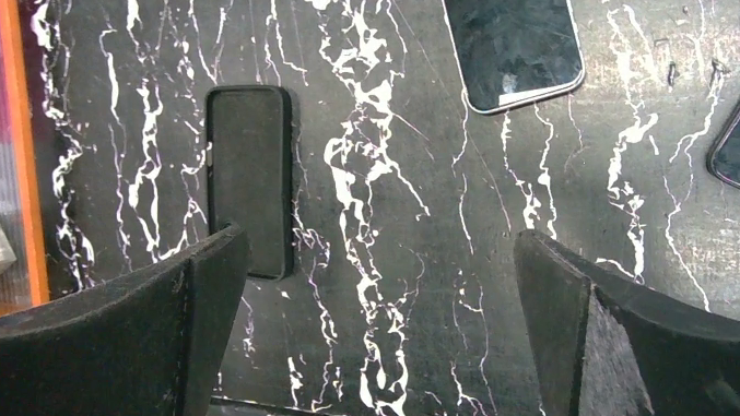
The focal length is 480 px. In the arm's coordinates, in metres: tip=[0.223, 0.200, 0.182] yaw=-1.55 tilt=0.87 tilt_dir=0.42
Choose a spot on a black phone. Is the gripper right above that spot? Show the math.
Black phone: at (250, 189)
Spot straight below the gripper: (498, 189)
Offset right in the picture ≈ -0.196 m
Offset up in the picture ≈ -0.008 m
Picture right, in the arm's axes = (cos(yaw), sin(yaw)) = (cos(-1.55), sin(-1.55)) = (0.021, -1.000)
Picture up, in the arm's axes = (-sin(yaw), cos(yaw)) = (1.000, 0.021)
Move = offset right · picture right + offset up · picture up = -0.196 · (0.021, -1.000) + (-0.008) · (1.000, 0.021) = (-0.012, 0.196) m
New position = tip + move = (0.223, 0.200) + (-0.012, 0.196) = (0.211, 0.396) m
Distance to move = √((-0.012)² + 0.196²) = 0.196 m
Lined up (within 0.02 m)? 0.196 ≥ 0.02, so no
